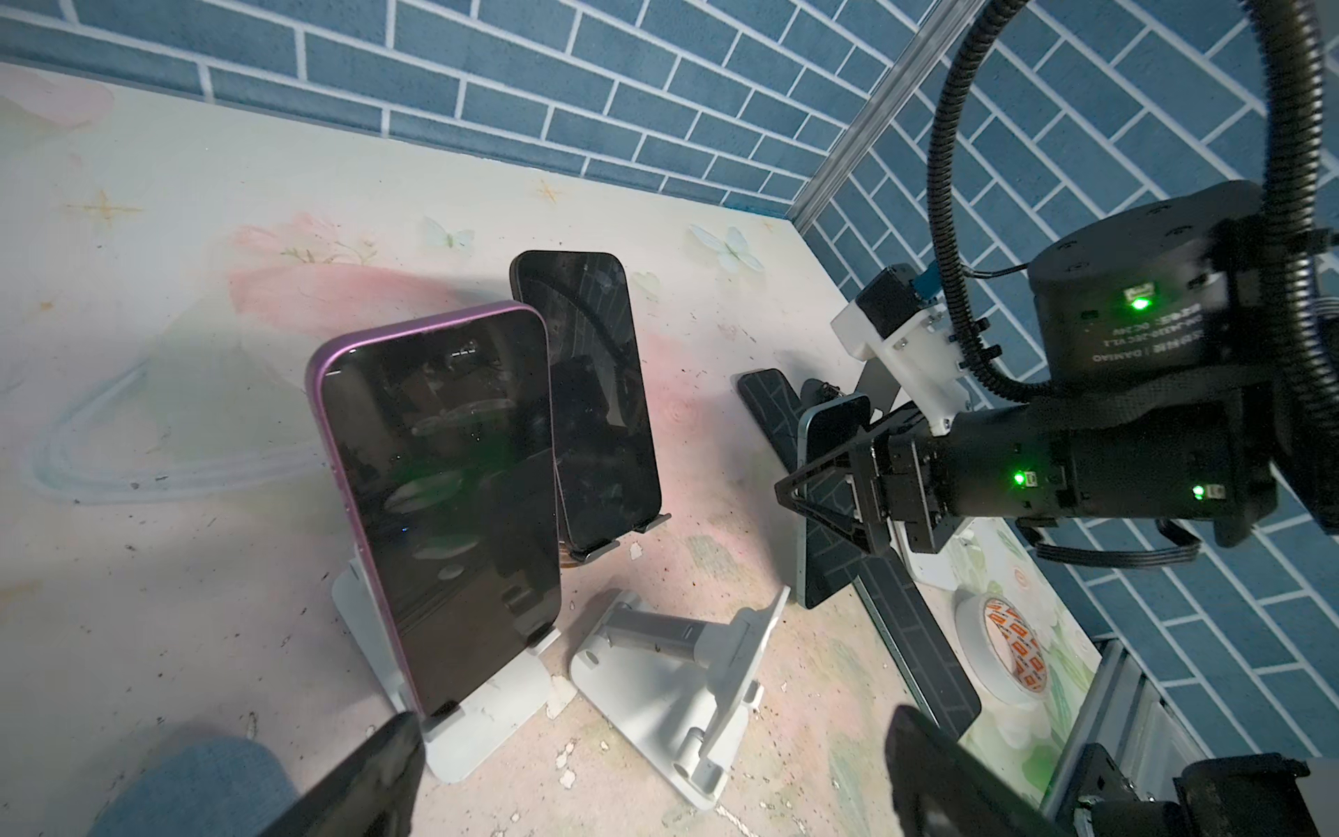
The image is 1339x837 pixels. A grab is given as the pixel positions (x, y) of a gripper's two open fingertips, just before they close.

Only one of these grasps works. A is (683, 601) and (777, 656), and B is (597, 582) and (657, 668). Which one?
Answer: A

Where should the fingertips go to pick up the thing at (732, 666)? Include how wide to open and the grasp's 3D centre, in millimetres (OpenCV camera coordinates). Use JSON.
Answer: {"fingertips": [[693, 594], [764, 688]], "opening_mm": 53, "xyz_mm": [37, 84, 230]}

